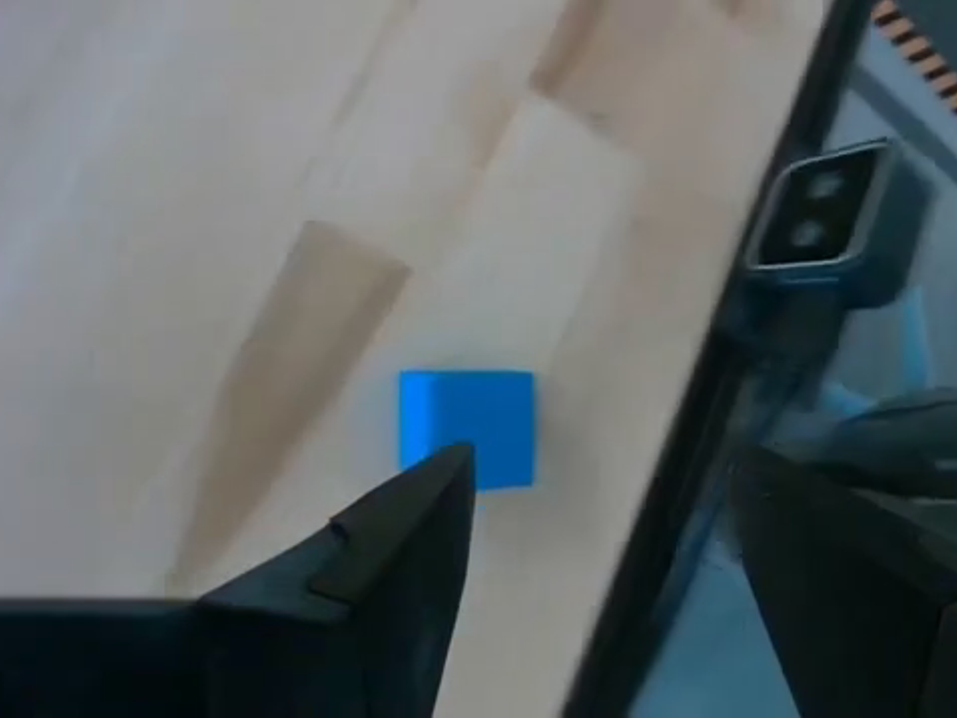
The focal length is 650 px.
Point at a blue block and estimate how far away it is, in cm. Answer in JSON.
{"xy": [462, 406], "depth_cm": 16.1}
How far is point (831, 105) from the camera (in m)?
0.244
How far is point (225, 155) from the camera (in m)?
0.166
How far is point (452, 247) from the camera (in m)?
0.191
